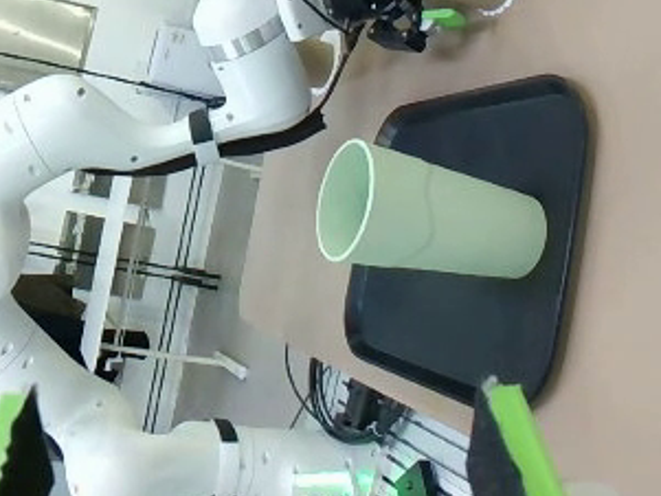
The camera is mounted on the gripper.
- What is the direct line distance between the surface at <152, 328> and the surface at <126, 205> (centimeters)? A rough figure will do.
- Approximately 72 cm.
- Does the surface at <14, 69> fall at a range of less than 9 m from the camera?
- Yes
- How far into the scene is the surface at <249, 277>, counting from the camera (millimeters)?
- The camera is 1208 mm from the surface at <249, 277>.
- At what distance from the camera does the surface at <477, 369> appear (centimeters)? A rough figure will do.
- Approximately 65 cm.
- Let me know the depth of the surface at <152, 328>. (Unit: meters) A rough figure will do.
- 4.14 m from the camera.
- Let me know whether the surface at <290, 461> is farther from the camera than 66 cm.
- Yes
